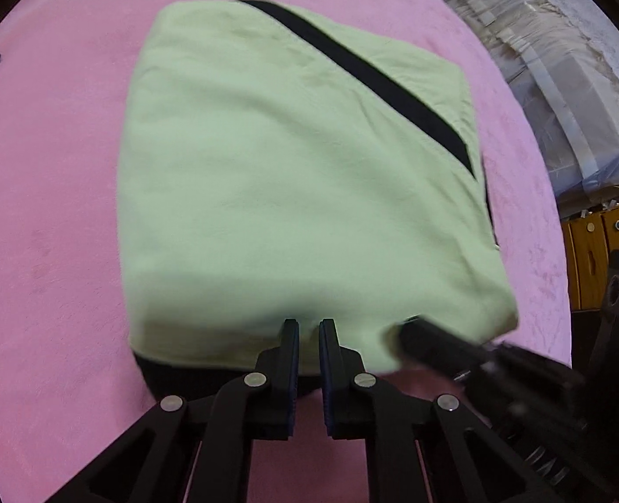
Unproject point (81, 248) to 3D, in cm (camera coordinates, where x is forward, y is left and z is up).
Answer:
(12.3, 14.1, 0.3)

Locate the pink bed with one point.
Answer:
[42, 225]

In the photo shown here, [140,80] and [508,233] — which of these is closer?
[140,80]

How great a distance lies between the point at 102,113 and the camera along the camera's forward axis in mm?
139

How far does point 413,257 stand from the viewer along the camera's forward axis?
0.480 ft

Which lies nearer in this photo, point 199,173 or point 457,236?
point 199,173

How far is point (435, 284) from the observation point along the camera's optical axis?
0.147m

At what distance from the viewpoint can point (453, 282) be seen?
0.151m

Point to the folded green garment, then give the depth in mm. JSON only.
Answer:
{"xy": [297, 191], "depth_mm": 134}

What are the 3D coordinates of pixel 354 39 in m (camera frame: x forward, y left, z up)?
(0.190, -0.042, 0.196)

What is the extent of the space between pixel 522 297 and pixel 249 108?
30.1cm

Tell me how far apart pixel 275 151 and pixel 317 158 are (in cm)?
2.3

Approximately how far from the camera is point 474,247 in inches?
6.38

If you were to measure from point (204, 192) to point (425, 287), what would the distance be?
12.8cm

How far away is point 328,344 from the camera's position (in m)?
0.091

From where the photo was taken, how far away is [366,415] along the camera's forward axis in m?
0.062

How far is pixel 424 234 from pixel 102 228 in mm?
197

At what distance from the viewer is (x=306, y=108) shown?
0.458 ft

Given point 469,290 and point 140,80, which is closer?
point 140,80
